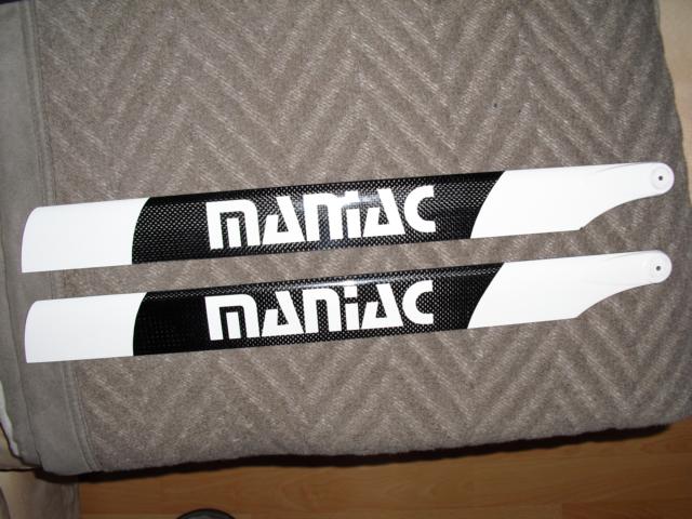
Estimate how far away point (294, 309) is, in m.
0.66
